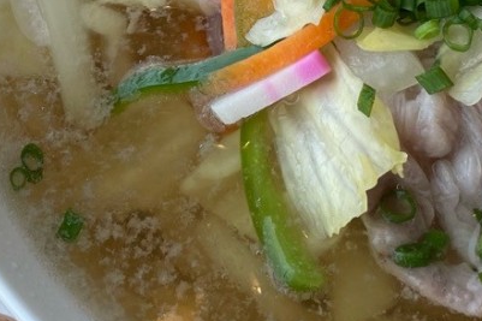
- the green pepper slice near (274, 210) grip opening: 0.007 m.
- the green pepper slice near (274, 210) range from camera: 0.310 m.
